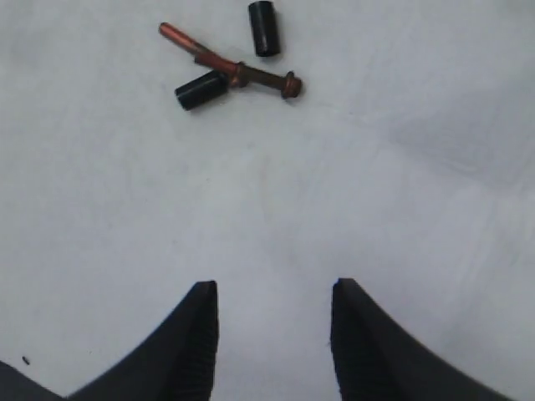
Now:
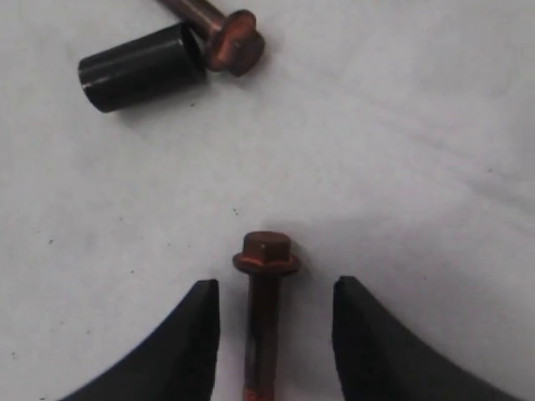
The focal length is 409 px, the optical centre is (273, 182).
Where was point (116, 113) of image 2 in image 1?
[191, 111]
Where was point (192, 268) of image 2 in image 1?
[232, 174]
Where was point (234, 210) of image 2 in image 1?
[246, 146]
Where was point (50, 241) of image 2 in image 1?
[165, 173]
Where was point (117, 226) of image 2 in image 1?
[195, 161]
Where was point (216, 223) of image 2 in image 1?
[239, 153]
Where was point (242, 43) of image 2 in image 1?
[241, 74]
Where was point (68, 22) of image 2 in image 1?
[160, 72]
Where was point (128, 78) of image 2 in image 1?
[196, 95]
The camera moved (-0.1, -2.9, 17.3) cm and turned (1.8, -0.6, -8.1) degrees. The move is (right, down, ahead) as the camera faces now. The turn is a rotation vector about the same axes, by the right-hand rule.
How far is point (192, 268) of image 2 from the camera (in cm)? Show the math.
Match in image 1: (232, 174)
Lens distortion: small
Corrected for the turn = (232, 174) rotated by (-1.8, 0.6, 8.1) degrees = (237, 181)
Parallax in y = 181 - 268 = -87 px
Pixels from centre = 181 - 182 = -1 px
Depth = (focal length · move down - pixels from centre · move ahead) / parallax = (409 · (-2.9) - (-1) · 17.3) / (-87) = (-1186.1 - (-17.3)) / (-87) = -1168.8 / (-87) = 13.4 cm
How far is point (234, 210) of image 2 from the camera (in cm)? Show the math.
Match in image 1: (246, 146)
Lens distortion: small
Corrected for the turn = (246, 146) rotated by (-1.8, 0.6, 8.1) degrees = (255, 156)
Parallax in y = 156 - 210 = -54 px
Pixels from centre = 156 - 182 = -26 px
Depth = (focal length · move down - pixels from centre · move ahead) / parallax = (409 · (-2.9) - (-26) · 17.3) / (-54) = (-1186.1 - (-449.8)) / (-54) = -736.3 / (-54) = 13.6 cm
